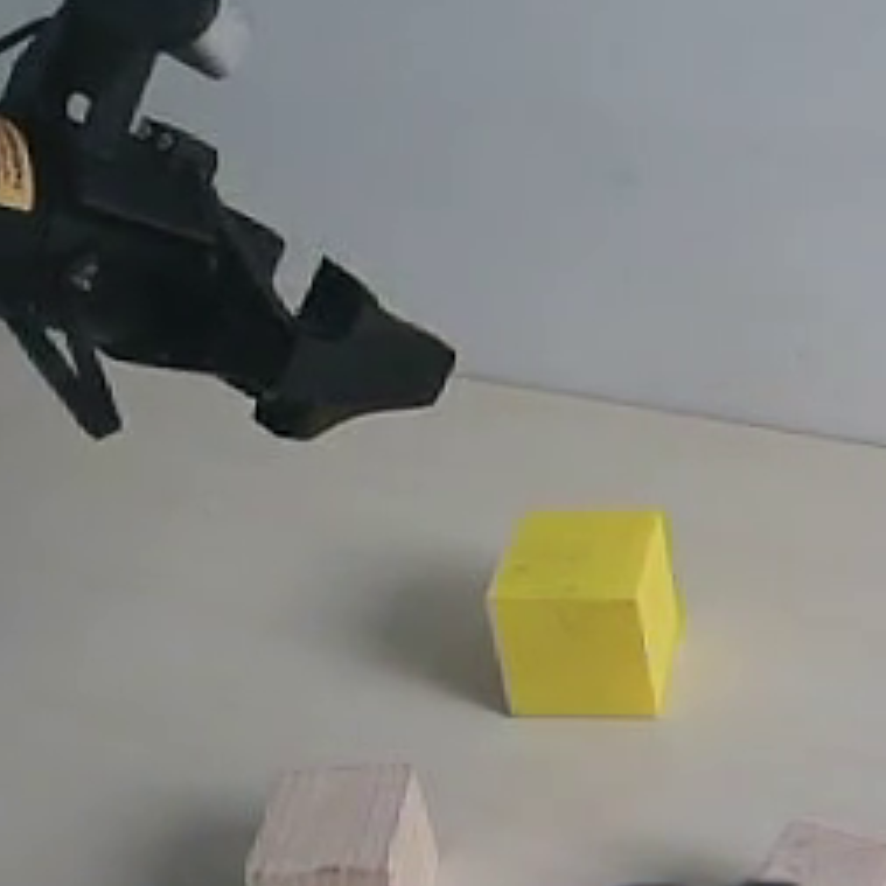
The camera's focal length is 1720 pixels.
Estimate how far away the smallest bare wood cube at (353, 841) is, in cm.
59.6
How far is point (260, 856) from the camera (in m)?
0.560
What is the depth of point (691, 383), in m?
0.830
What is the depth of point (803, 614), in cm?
71.2
